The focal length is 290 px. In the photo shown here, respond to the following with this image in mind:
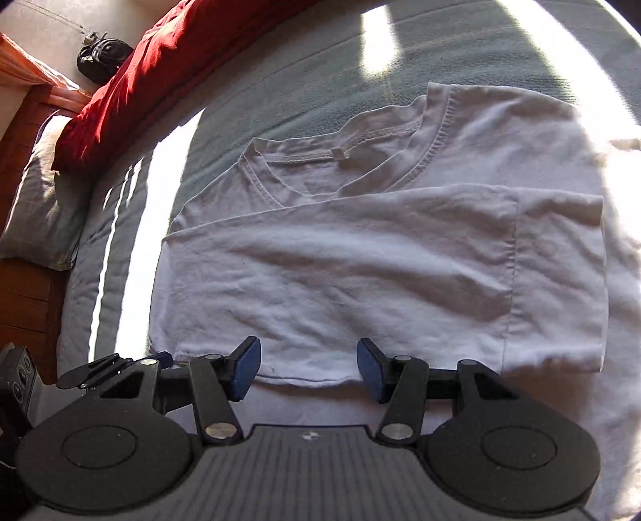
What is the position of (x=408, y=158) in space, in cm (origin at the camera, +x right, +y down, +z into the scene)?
(6.2, -7.3, 17.1)

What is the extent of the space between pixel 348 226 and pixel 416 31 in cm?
20.7

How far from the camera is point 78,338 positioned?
60.0cm

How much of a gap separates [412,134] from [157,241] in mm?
351

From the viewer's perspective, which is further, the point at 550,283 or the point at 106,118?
the point at 106,118

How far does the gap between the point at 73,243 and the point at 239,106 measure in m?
0.917

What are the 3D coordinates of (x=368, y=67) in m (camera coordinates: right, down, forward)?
(0.053, -0.187, 0.218)

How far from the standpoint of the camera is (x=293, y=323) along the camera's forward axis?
19.6 centimetres

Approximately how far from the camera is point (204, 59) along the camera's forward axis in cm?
42.0

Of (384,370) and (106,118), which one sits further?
(106,118)

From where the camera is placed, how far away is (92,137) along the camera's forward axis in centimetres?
68.5

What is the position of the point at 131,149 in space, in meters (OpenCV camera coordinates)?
(-0.466, -0.331, 0.637)

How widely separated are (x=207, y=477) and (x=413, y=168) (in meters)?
0.182

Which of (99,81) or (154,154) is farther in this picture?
(99,81)

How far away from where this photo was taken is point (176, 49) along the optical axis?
1.308ft

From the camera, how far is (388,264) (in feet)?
0.539

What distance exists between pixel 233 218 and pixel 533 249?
24.0cm

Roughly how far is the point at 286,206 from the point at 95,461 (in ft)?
0.700

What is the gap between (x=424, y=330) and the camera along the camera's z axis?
14.3cm

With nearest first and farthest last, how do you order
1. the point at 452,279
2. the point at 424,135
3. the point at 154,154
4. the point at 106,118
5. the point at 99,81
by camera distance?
the point at 452,279, the point at 424,135, the point at 154,154, the point at 106,118, the point at 99,81

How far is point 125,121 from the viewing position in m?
0.577

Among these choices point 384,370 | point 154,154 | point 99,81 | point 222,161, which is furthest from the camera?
point 99,81

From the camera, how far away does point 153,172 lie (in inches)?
18.59
